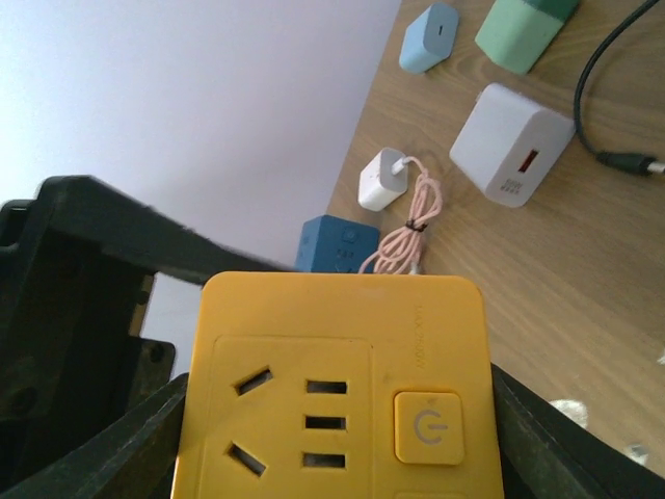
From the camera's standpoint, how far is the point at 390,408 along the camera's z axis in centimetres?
7.5

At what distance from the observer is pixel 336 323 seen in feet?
0.266

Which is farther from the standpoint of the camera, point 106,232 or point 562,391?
point 562,391

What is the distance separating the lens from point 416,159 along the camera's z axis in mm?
319

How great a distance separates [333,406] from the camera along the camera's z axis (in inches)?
2.97

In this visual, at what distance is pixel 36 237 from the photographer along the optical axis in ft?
0.368

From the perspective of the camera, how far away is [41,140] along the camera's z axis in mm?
499

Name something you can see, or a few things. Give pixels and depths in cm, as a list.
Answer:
- yellow socket (333, 355): 7.9 cm

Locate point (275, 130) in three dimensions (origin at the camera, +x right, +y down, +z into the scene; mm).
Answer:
(-79, -164, 552)

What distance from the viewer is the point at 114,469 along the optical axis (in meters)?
0.066

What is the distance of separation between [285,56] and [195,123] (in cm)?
14.3

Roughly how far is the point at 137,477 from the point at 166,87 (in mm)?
524

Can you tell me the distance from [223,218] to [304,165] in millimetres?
141

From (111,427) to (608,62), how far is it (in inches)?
9.39

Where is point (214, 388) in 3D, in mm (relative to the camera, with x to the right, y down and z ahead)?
(-23, 26, 77)

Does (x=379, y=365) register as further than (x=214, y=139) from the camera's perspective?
No

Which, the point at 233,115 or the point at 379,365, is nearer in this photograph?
the point at 379,365

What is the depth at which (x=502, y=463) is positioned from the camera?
79 mm
